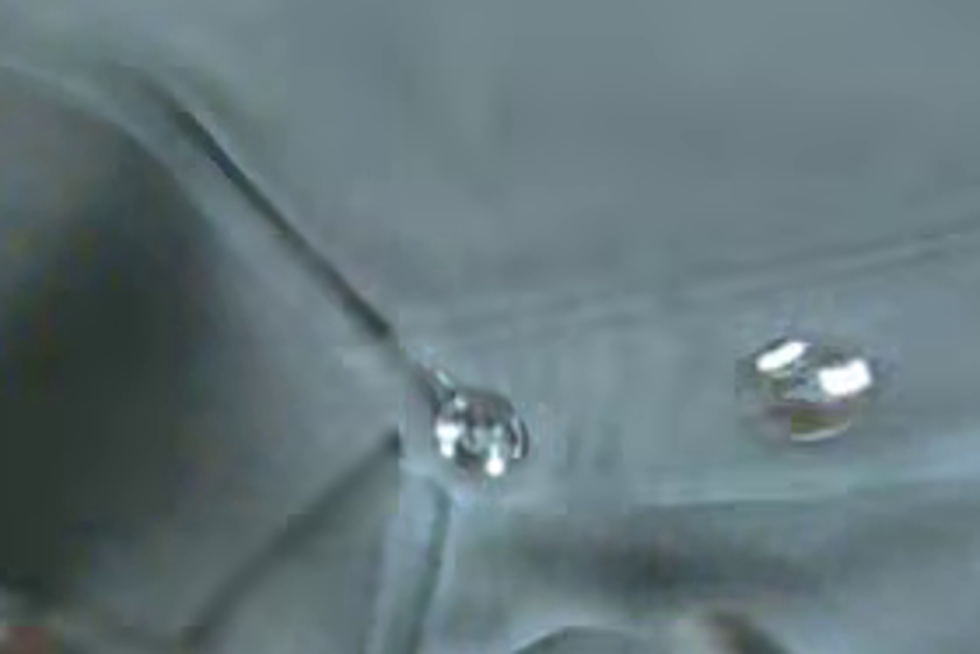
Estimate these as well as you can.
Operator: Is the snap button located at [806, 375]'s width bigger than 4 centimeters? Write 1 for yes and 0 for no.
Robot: 0
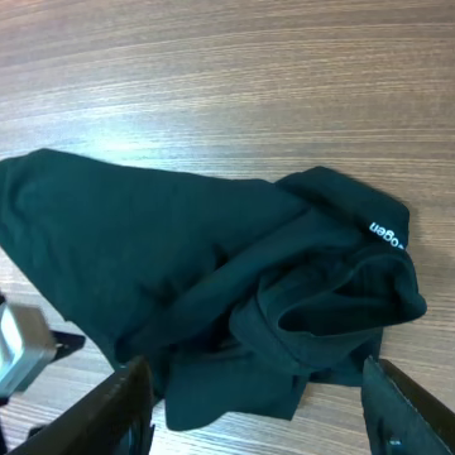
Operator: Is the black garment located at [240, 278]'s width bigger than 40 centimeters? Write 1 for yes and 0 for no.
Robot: 0
